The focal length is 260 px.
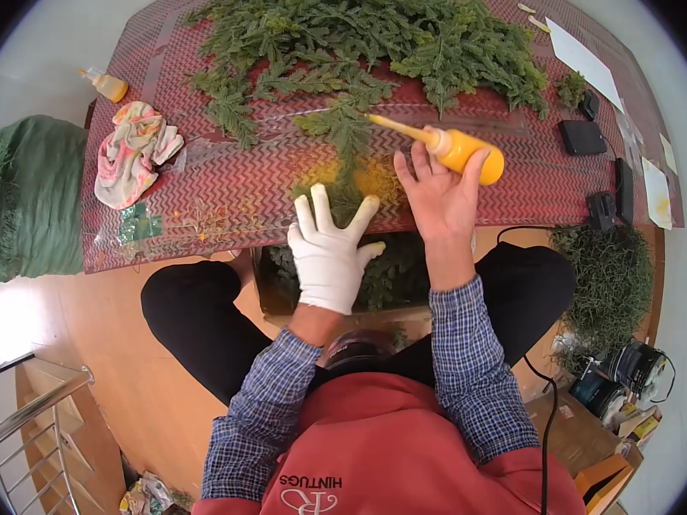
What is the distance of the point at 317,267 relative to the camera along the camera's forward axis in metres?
0.336

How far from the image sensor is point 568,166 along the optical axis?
1.225ft

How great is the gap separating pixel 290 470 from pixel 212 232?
360mm

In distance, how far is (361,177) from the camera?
0.377 m

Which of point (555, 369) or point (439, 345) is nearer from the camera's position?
point (439, 345)

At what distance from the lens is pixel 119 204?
391 millimetres

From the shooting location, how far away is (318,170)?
382 mm

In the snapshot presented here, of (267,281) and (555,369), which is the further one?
(555,369)

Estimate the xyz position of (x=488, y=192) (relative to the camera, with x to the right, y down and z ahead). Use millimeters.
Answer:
(239, -110, 380)

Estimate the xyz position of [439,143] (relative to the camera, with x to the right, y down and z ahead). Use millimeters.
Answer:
(103, -123, 251)

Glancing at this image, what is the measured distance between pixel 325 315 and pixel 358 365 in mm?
292

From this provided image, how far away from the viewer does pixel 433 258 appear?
0.969ft

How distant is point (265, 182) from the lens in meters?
0.386

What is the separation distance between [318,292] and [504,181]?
35.9 cm

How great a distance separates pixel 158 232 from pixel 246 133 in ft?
0.792

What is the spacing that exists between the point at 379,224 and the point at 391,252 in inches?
6.79

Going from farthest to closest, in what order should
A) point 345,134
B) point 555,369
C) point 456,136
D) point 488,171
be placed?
point 555,369
point 345,134
point 488,171
point 456,136

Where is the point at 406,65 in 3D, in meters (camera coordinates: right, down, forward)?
(0.096, -0.294, 0.315)

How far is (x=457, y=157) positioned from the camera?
0.857ft

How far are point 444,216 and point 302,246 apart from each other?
0.184 metres

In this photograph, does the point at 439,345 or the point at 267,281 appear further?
the point at 267,281

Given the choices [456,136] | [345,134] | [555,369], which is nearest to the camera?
[456,136]

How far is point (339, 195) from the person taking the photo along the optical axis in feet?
1.198
